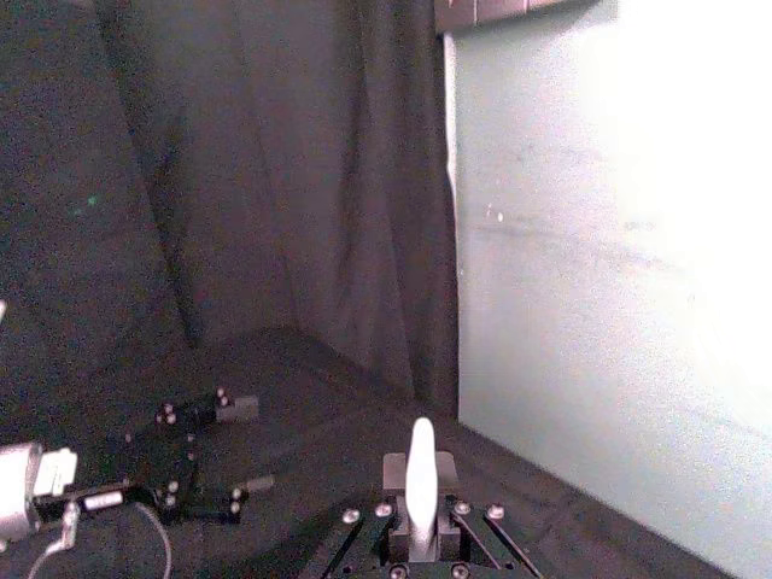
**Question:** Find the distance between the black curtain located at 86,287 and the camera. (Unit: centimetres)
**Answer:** 69.0

